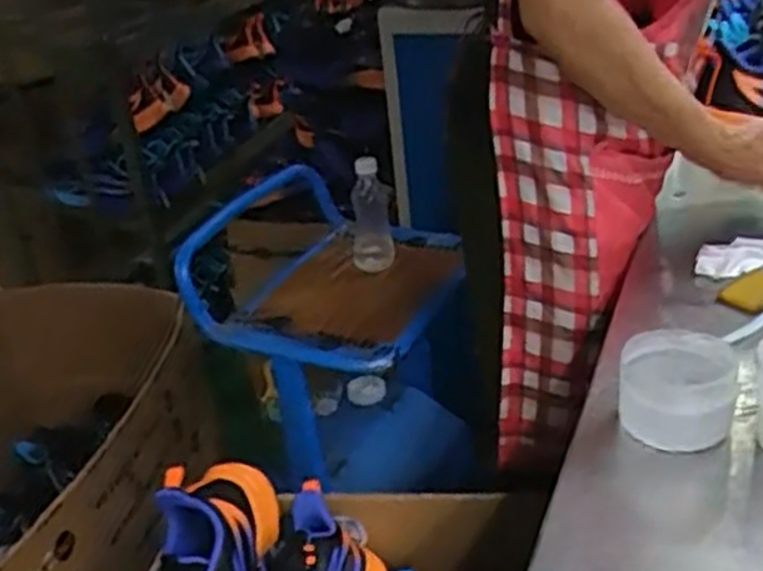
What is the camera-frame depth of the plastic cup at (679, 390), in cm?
74.2
